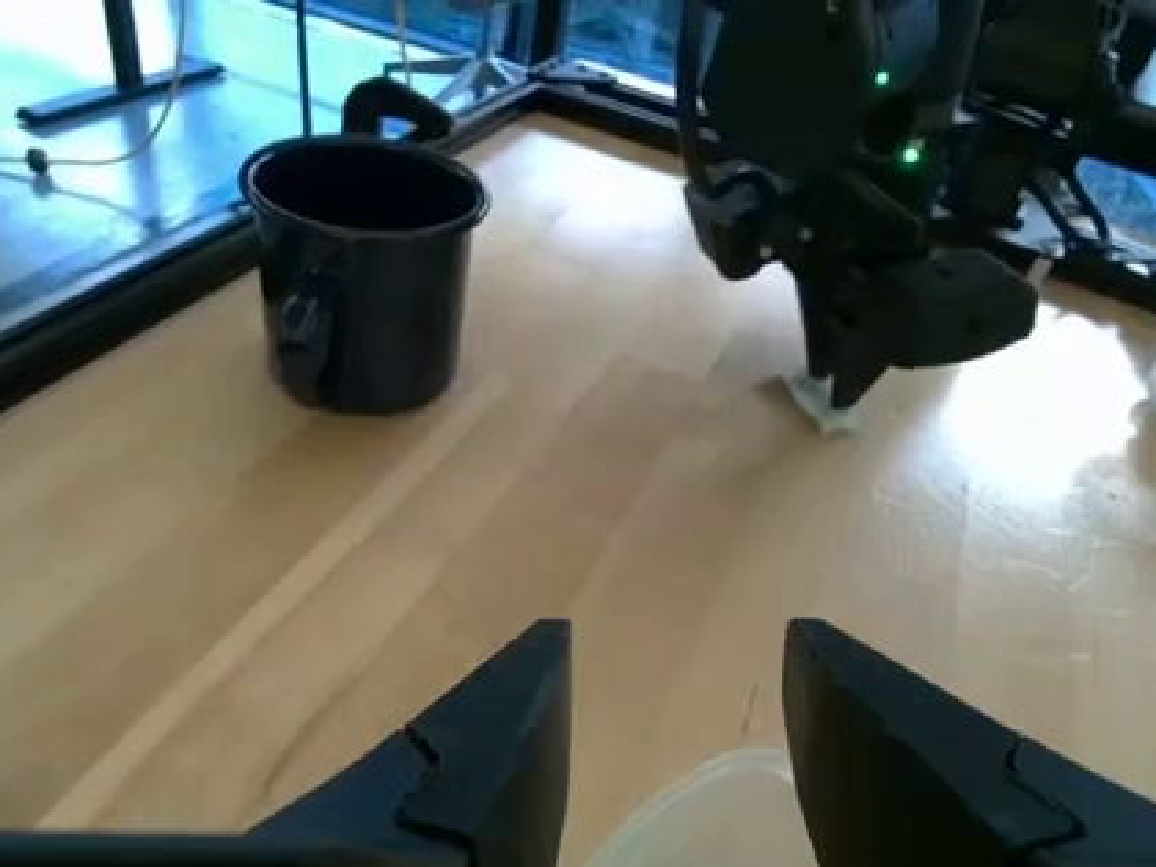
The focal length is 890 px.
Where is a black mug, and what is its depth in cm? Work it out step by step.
Pixel: (364, 271)
Edge pixels: (260, 267), (469, 231)
Size in pixels = √((469 - 260)² + (267 - 231)²) = 212 px
Physical size ≈ 8.5 cm
Distance = focal length · physical size / size in pixels = 890 · 8.5 / 212 = 35.7 cm
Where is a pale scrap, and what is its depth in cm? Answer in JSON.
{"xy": [816, 405], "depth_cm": 47.6}
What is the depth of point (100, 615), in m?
0.289
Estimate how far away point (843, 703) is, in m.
0.082
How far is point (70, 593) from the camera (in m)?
0.293
